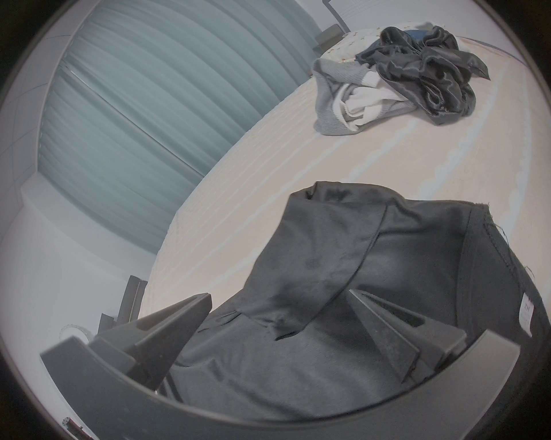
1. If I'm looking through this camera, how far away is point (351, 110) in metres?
about 0.171 metres
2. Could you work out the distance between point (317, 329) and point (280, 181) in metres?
about 0.223 metres
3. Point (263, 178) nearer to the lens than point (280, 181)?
nope
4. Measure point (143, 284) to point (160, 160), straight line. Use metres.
about 1.685 metres
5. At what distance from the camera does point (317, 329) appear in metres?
about 0.098 metres
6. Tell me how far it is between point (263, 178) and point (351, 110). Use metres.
about 0.208 metres
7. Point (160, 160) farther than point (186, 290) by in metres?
about 0.849 metres
